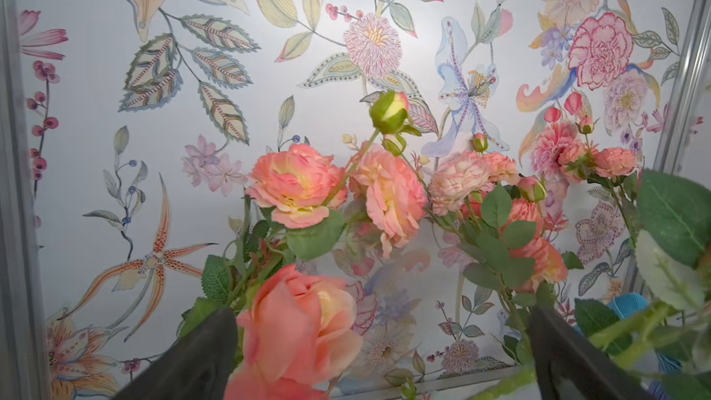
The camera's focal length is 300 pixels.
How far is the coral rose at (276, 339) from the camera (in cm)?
16.4
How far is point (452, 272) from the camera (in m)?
0.627
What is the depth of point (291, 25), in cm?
46.3
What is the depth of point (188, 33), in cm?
42.9
